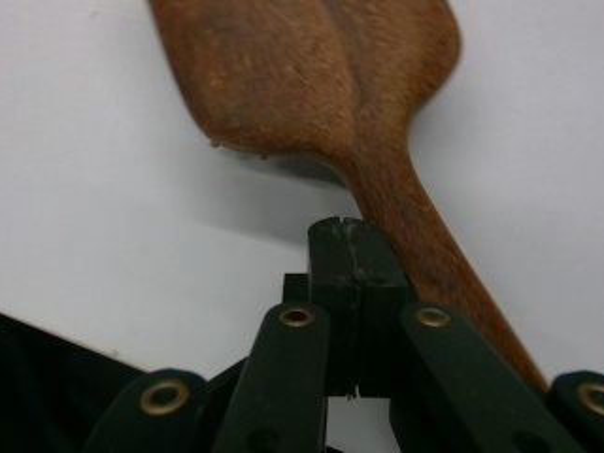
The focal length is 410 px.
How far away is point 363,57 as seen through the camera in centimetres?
9.1

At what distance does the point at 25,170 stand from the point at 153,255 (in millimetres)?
61

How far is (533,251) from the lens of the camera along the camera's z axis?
12.1 centimetres

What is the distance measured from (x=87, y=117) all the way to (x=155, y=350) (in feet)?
0.298

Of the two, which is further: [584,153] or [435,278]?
[584,153]

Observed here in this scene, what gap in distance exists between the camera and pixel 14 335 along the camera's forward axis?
4.86 inches

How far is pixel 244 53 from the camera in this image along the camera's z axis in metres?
0.090

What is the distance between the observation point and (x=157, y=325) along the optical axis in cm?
12.1

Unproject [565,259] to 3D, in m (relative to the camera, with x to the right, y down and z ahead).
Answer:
(0.078, 0.010, 0.120)

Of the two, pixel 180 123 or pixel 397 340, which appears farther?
pixel 180 123

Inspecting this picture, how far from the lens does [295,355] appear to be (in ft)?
0.199

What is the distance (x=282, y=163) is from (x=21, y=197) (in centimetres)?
9.0

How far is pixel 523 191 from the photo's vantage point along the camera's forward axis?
0.129 meters

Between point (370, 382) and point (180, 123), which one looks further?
point (180, 123)

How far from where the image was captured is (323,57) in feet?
0.295

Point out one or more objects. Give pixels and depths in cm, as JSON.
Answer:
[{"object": "hairbrush", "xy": [314, 65], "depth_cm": 9.0}]

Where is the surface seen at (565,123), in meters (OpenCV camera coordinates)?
(0.089, -0.035, 0.137)

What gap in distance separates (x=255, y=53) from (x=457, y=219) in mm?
78
